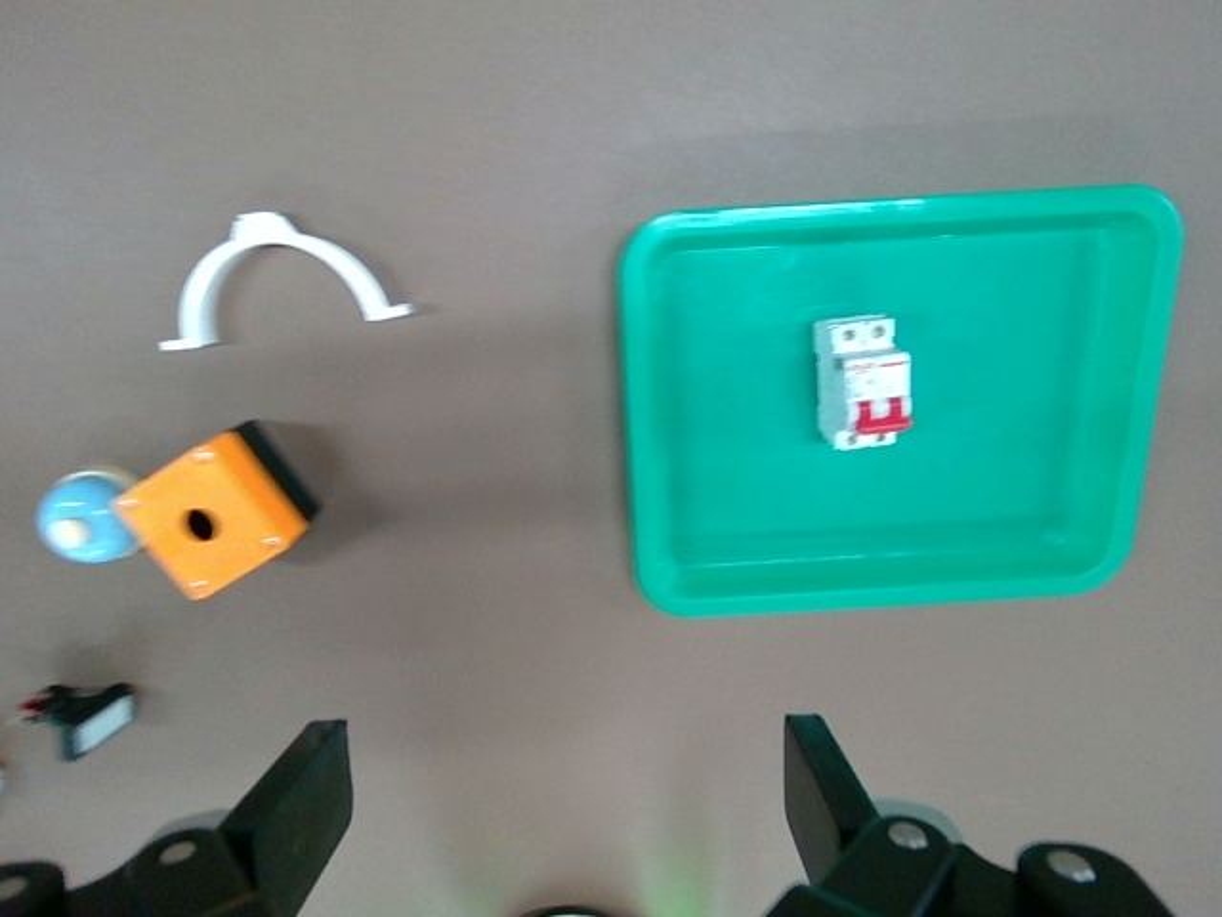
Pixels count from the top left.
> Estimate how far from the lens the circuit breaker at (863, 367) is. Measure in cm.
42.5 centimeters
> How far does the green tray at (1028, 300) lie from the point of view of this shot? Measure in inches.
18.4 inches
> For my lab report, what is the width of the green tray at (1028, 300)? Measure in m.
0.335 meters
